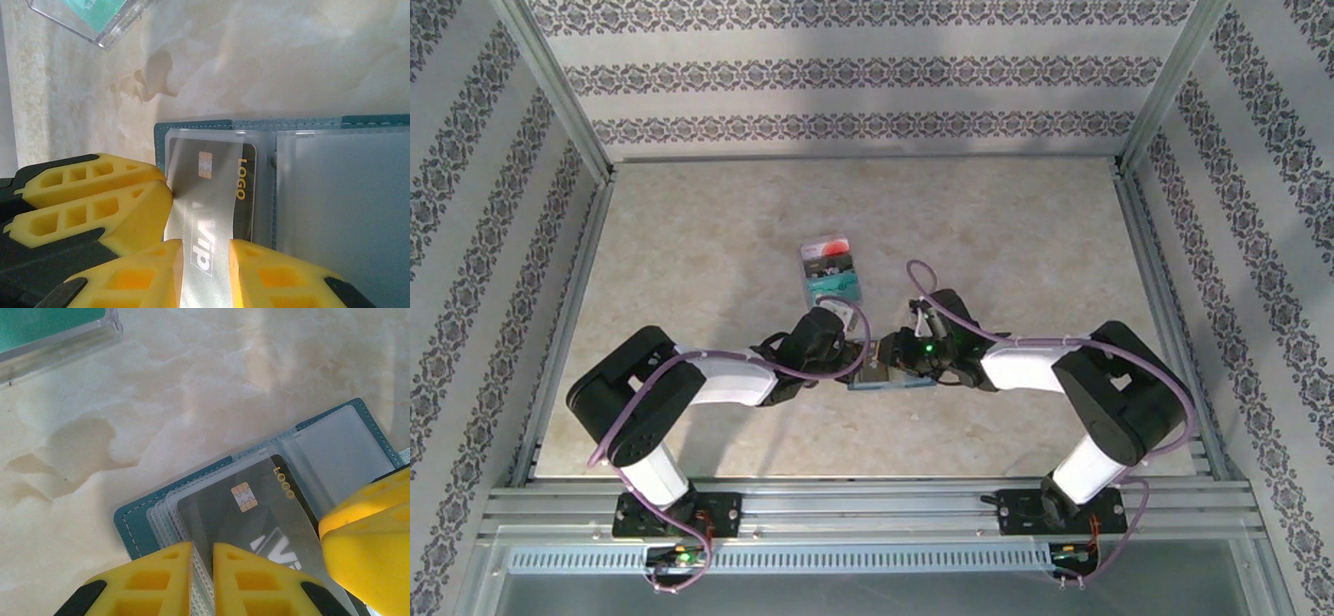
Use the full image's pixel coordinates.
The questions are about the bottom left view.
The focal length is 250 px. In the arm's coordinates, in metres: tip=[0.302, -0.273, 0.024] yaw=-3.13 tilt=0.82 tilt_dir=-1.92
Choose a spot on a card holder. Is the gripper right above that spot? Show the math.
Card holder: pixel (136, 525)
Going straight down, the gripper lands at: (201, 556)
Error right in the picture ≈ -0.025 m
Error up in the picture ≈ 0.011 m
Picture right, in the arm's axes = (cos(yaw), sin(yaw)) = (cos(-3.13), sin(-3.13)) = (-1.000, -0.012)
Picture up, in the arm's axes = (-sin(yaw), cos(yaw)) = (0.012, -1.000)
Move = error right · picture right + error up · picture up = -0.025 · (-1.000, -0.012) + 0.011 · (0.012, -1.000) = (0.025, -0.011) m
Target = tip + move = (0.302, -0.273) + (0.025, -0.011) = (0.327, -0.284) m
Length of the move = √(0.025² + (-0.011)²) = 0.027 m
Lined up (within 0.02 m)? 0.027 ≥ 0.02, so no
